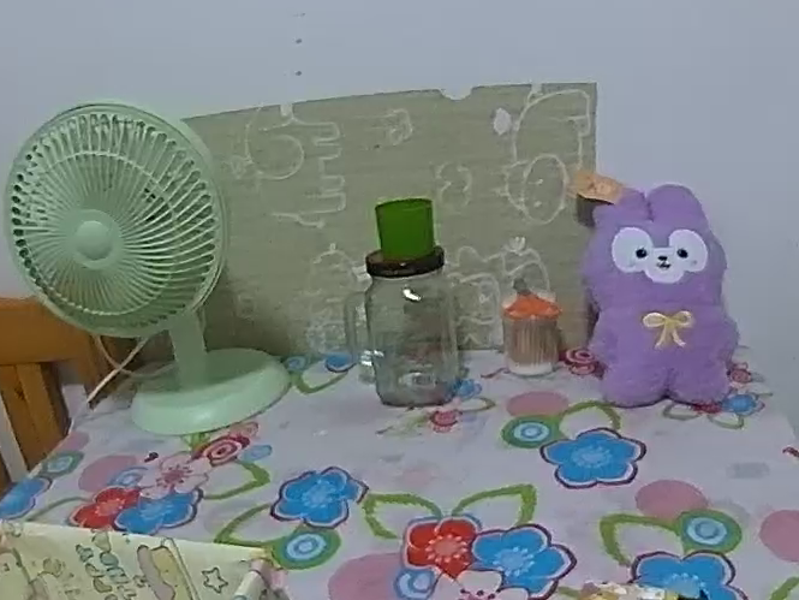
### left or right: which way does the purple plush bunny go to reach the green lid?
left

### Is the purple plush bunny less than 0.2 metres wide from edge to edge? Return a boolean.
true

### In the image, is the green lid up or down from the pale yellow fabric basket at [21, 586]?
up

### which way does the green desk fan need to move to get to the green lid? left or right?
right

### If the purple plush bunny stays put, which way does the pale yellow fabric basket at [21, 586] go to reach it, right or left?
right

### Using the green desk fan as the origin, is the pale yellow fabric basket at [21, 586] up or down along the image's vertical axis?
down

